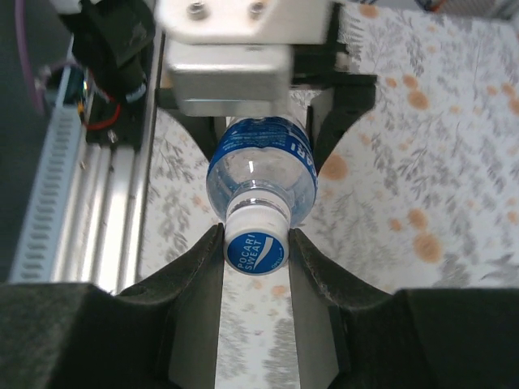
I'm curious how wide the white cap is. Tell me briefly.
Width-wise, the white cap comes in at 2.8 cm.
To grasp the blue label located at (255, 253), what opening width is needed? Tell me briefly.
The blue label located at (255, 253) is roughly 2.4 cm across.
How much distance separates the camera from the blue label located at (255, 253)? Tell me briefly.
The z-distance from the camera to the blue label located at (255, 253) is 13.6 cm.
